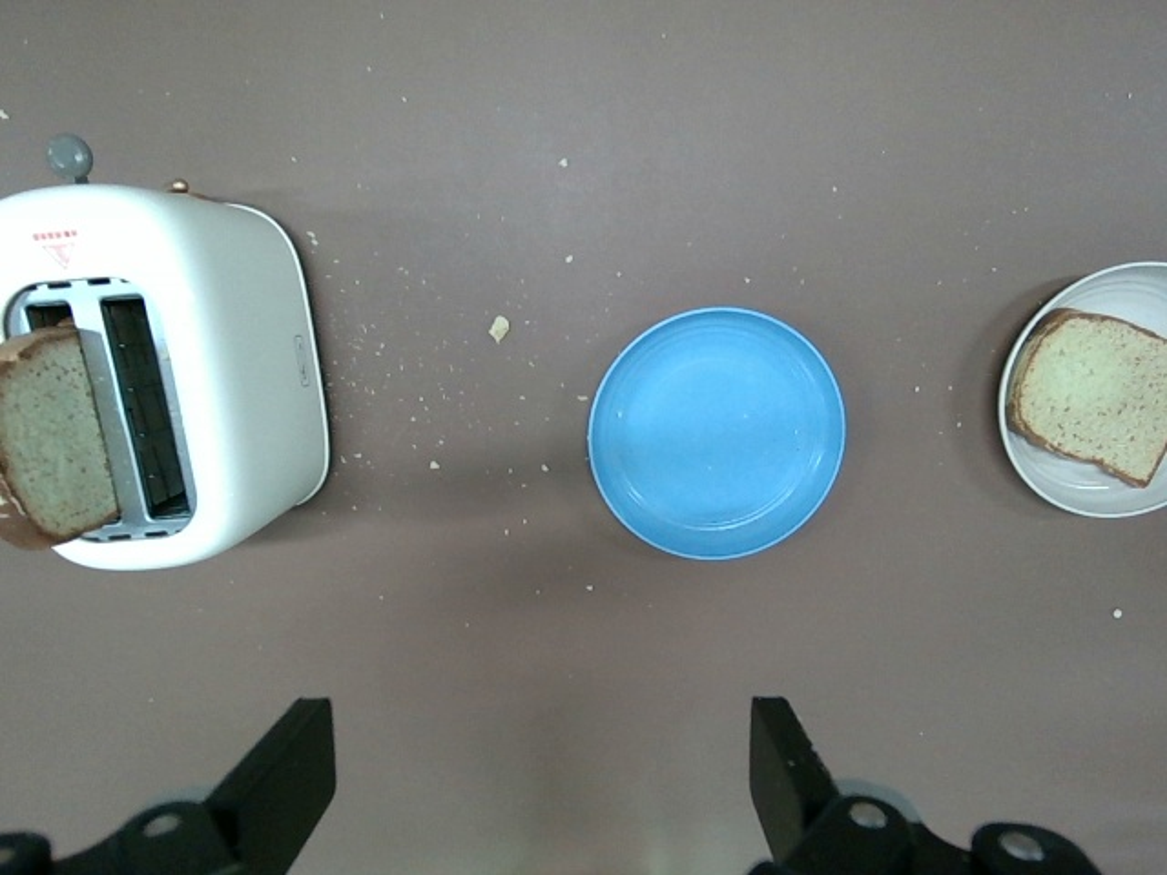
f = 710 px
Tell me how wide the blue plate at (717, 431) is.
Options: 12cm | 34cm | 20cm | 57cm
20cm
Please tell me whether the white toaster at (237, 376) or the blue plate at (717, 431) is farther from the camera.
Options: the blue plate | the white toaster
the blue plate
